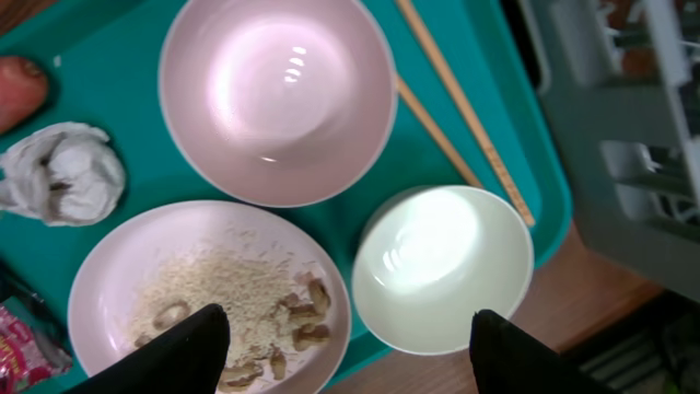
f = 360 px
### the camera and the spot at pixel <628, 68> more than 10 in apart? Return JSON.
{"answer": false}

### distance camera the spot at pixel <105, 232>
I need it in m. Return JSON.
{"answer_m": 0.24}

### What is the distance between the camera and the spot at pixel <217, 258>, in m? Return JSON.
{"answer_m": 0.25}

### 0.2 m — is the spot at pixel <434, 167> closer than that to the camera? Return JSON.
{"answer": false}

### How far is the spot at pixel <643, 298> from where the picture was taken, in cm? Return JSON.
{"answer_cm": 31}

